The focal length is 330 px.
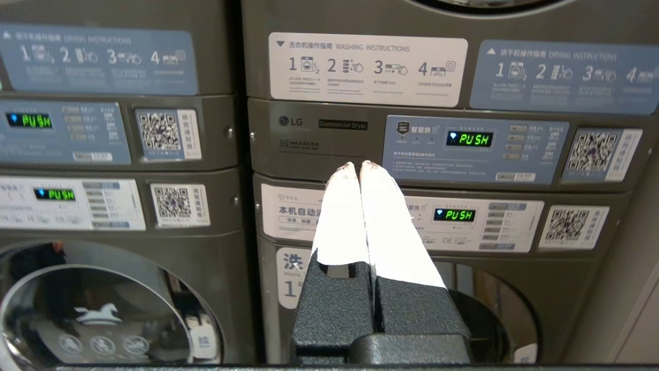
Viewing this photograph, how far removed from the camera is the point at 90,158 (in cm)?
57.3

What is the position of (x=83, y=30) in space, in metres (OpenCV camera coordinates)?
(-0.370, -0.233, 0.496)

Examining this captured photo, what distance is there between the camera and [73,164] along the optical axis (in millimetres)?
577

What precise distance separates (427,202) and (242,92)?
0.372m

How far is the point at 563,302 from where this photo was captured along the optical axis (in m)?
0.654

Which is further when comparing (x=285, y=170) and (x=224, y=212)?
(x=224, y=212)

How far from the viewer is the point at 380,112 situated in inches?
20.10

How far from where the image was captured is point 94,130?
55.4 centimetres

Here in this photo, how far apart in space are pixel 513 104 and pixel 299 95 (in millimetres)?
320

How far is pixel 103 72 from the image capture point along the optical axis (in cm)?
52.0

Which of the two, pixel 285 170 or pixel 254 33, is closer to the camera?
pixel 254 33

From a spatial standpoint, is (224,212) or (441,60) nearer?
(441,60)

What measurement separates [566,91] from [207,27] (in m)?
0.547

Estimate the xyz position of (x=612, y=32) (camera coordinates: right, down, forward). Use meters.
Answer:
(0.386, -0.211, 0.457)

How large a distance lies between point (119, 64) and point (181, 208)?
26.0 centimetres

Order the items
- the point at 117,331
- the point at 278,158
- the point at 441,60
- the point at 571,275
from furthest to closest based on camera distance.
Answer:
1. the point at 117,331
2. the point at 571,275
3. the point at 278,158
4. the point at 441,60

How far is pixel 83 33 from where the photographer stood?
498 mm

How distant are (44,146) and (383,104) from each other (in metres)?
0.572

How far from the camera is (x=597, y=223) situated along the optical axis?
58.2 centimetres

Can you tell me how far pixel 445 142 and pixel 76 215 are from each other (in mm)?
668

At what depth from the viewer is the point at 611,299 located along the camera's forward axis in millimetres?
649

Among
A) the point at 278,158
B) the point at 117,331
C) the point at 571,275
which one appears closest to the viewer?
the point at 278,158

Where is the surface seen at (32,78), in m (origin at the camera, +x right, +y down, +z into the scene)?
(-0.469, -0.169, 0.521)
